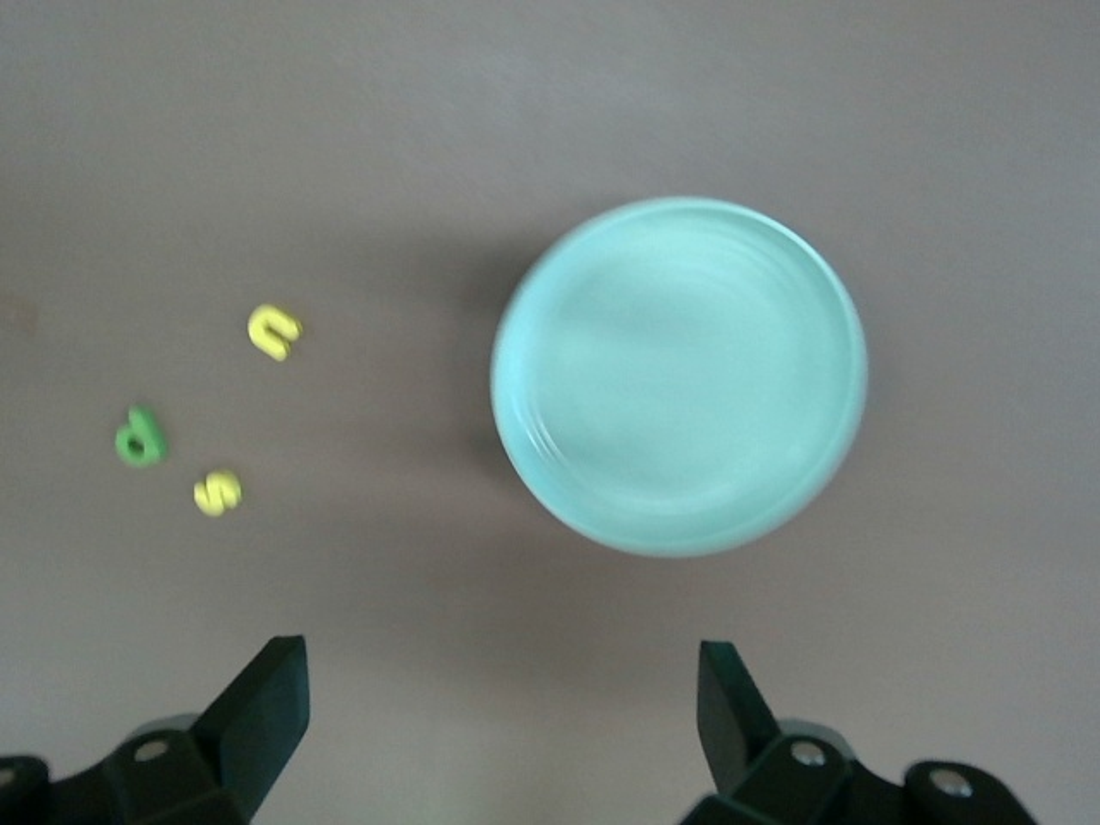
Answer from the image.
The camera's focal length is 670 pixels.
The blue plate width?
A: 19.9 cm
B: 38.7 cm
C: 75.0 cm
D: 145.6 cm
A

